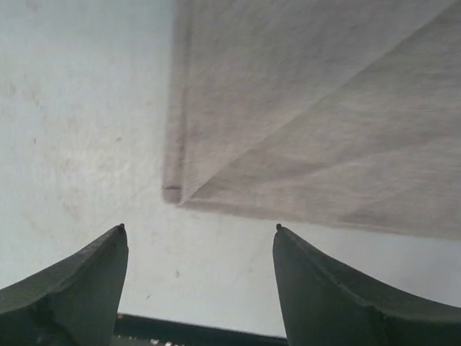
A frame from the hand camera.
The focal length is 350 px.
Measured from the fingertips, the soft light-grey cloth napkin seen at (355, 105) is 12.5 centimetres away.
